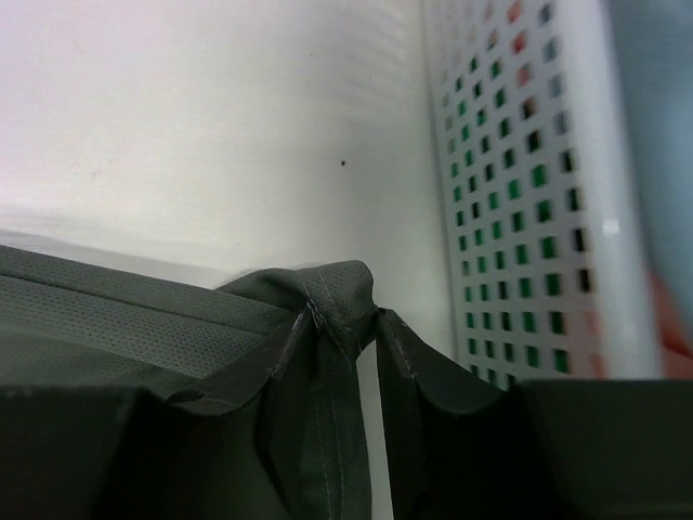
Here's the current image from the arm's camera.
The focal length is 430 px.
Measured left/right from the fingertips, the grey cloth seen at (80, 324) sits 3.3 in to the left.
